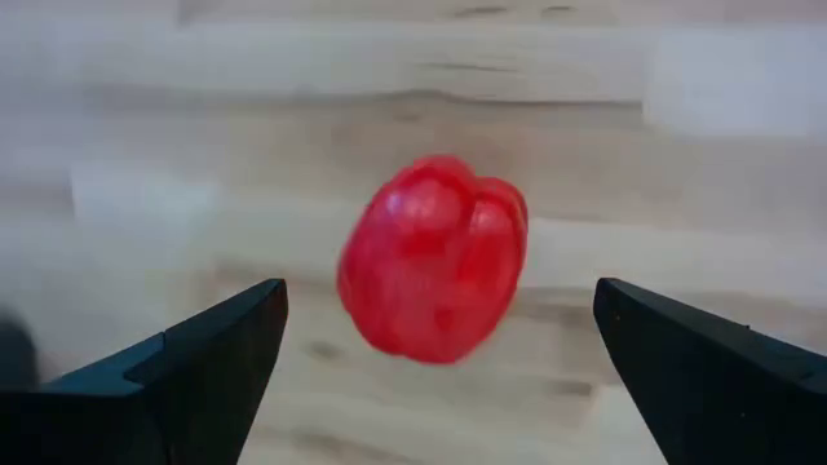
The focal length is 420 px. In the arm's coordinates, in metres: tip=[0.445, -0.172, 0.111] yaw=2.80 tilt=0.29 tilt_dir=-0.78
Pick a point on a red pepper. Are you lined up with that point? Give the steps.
Red pepper: pixel (432, 258)
Spot straight below the gripper: (476, 250)
Gap right in the picture: about -0.016 m
Gap up in the picture: about -0.003 m
Picture right, in the arm's axes = (cos(yaw), sin(yaw)) = (cos(2.80), sin(2.80)) = (-0.942, 0.335)
Picture up, in the arm's axes = (-sin(yaw), cos(yaw)) = (-0.335, -0.942)
Move = gap right * picture right + gap up * picture up = -0.016 * (-0.942, 0.335) + (-0.003) * (-0.335, -0.942) = (0.016, -0.003) m
Goal = tip + move = (0.445, -0.172) + (0.016, -0.003) = (0.461, -0.175) m
Distance to move = sqrt(0.016^2 + (-0.003)^2) = 0.016 m
Lined up (within 0.02 m)? 0.016 < 0.02, so yes
